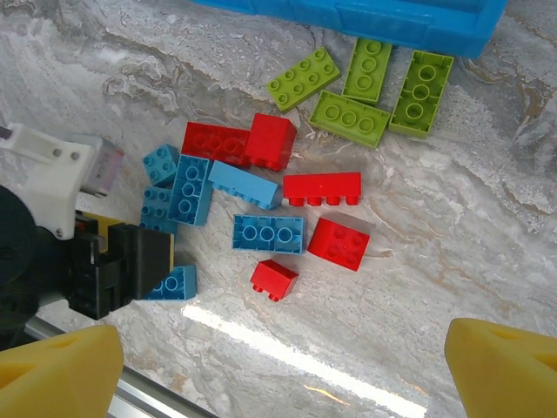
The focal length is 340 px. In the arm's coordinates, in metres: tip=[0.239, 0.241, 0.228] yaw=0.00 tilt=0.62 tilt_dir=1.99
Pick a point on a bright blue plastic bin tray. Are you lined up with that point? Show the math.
Bright blue plastic bin tray: pixel (391, 23)
Going straight down, the gripper lands at: (351, 276)
Error right in the picture ~ 0.043 m
Error up in the picture ~ 0.194 m
Picture right, in the arm's axes = (cos(yaw), sin(yaw)) = (cos(0.00), sin(0.00)) = (1.000, 0.000)
Picture up, in the arm's axes = (-sin(yaw), cos(yaw)) = (0.000, 1.000)
Move = error right * picture right + error up * picture up = 0.043 * (1.000, 0.000) + 0.194 * (0.000, 1.000) = (0.043, 0.194) m
Target = tip + move = (0.239, 0.241) + (0.043, 0.194) = (0.282, 0.435) m
Length of the move = sqrt(0.043**2 + 0.194**2) = 0.199 m
Lined up (within 0.02 m)? 0.199 >= 0.02, so no
